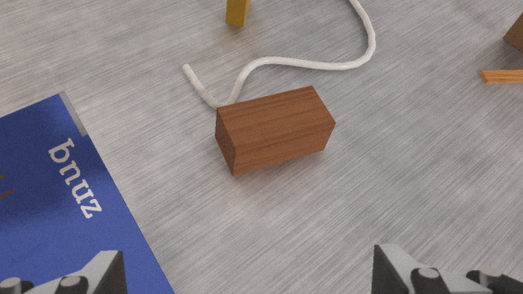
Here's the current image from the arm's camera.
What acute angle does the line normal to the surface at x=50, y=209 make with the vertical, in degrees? 42 deg
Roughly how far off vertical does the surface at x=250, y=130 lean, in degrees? 90 deg
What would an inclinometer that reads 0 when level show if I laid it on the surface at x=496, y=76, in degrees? 1 deg
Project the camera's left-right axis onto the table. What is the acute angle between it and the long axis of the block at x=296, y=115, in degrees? 23 deg
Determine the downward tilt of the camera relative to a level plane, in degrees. 54 deg
